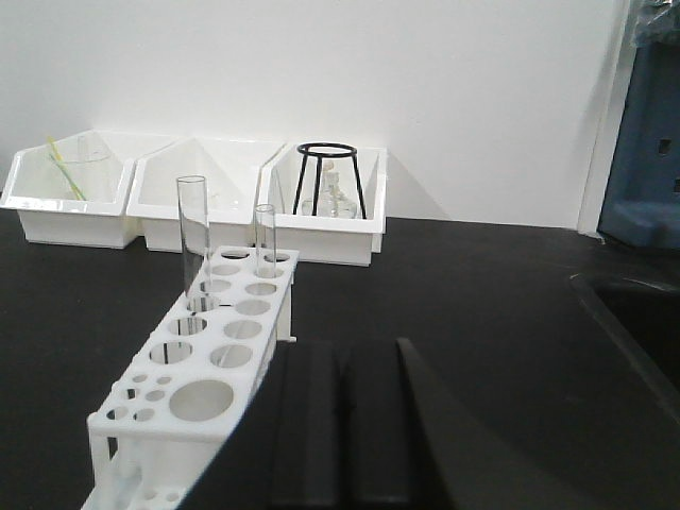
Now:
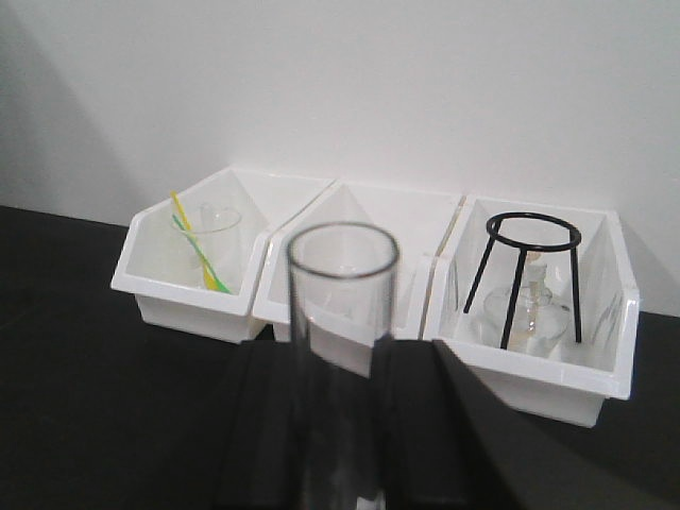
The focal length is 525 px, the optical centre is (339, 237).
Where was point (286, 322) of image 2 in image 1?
[157, 217]
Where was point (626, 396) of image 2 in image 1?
[380, 231]
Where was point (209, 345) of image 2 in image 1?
[89, 251]
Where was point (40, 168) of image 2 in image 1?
out of view
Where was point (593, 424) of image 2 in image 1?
[368, 264]
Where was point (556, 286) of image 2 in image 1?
[347, 191]
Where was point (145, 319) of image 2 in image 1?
[29, 239]
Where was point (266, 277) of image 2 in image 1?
[135, 188]
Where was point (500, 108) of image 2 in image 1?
[305, 76]
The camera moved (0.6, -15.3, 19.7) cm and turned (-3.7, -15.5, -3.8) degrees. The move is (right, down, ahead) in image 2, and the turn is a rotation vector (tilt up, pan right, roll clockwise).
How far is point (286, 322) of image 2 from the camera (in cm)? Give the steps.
Same point in image 1: (157, 217)
Lens distortion: small
Without the rotation = (157, 217) rotated by (3.7, 15.5, 3.8) degrees = (308, 178)
Parallax in y = 178 - 322 = -144 px
Pixels from centre = 178 - 237 = -59 px
Depth = (focal length * move down - pixels from centre * move ahead) / parallax = (525 * (-15.3) - (-59) * 19.7) / (-144) = (-8032.5 - (-1162.3)) / (-144) = -6870.2 / (-144) = 47.7 cm
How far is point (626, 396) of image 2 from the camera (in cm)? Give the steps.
Same point in image 1: (380, 231)
Lens distortion: small
Without the rotation = (380, 231) rotated by (3.7, 15.5, 3.8) degrees = (532, 203)
Parallax in y = 203 - 396 = -193 px
Pixels from centre = 203 - 237 = -34 px
Depth = (focal length * move down - pixels from centre * move ahead) / parallax = (525 * (-15.3) - (-34) * 19.7) / (-193) = (-8032.5 - (-669.8)) / (-193) = -7362.7 / (-193) = 38.1 cm
